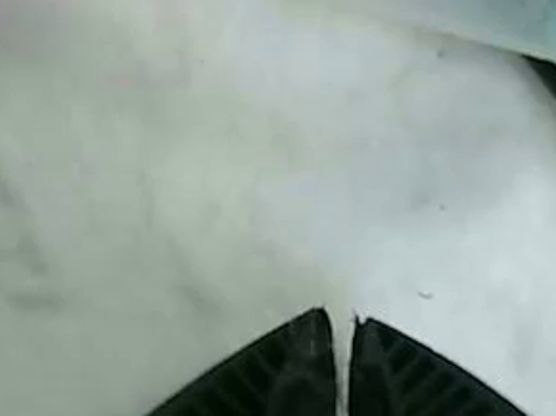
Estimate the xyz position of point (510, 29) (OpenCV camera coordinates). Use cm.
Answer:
(4.2, -3.2, 15.1)

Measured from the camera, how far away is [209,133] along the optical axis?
15.9 centimetres

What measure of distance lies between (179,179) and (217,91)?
17mm

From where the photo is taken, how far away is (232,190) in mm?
158

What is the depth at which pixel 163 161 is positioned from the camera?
15.9 cm

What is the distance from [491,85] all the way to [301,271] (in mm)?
49

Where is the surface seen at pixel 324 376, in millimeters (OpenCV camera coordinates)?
(7, 25, 126)

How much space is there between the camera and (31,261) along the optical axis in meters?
0.16

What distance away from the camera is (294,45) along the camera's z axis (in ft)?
0.52

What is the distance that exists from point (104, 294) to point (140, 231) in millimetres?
13

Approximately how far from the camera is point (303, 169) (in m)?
0.16

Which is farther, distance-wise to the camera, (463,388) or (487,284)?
(487,284)

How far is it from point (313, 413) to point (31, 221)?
0.07 metres

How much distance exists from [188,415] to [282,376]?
1.4cm

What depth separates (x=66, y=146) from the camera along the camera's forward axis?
0.16 meters

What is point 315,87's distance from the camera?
0.516 feet

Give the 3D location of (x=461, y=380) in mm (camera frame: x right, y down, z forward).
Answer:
(25, 23, 115)

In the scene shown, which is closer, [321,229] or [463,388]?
[463,388]

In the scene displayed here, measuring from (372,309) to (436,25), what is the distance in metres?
0.05

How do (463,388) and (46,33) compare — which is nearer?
(463,388)

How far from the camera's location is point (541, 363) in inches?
6.00
